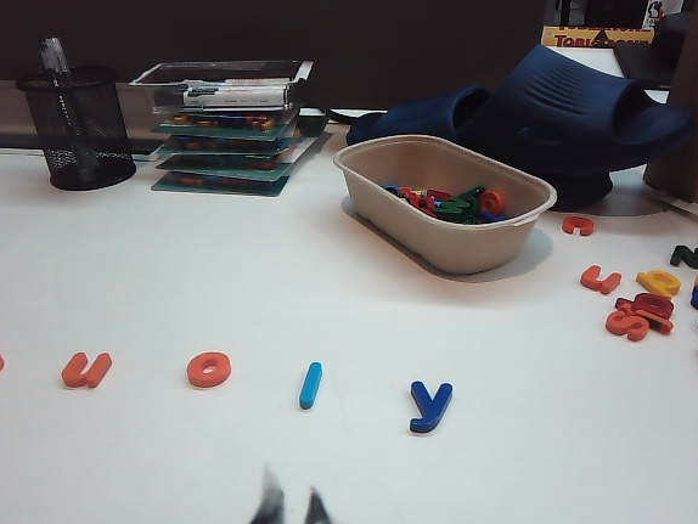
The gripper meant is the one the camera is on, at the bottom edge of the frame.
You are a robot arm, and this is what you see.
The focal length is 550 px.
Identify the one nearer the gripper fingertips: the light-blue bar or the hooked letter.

light-blue bar

